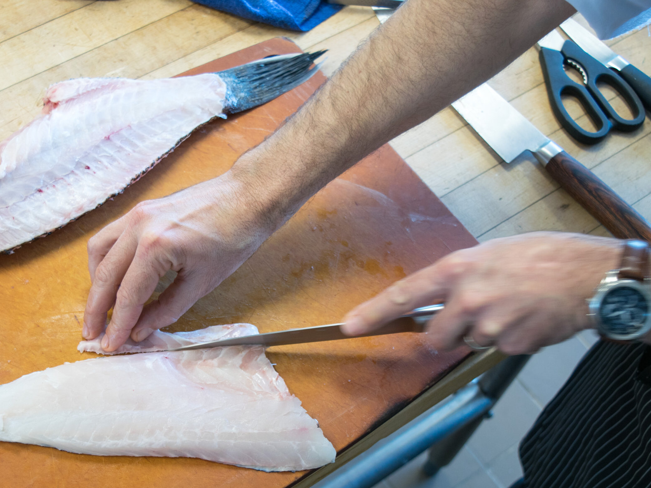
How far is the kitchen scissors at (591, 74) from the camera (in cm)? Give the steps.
Edges: (543, 37), (630, 130)
Real size parallel to the image plane ≈ 13.0 cm
Size in pixels = √((630 − 543)² + (130 − 37)²) = 127 px
Focal length ≈ 990 px
Distance from the camera = focal length × real size / size in pixels = 990 × 13.0 / 127 = 101.3 cm
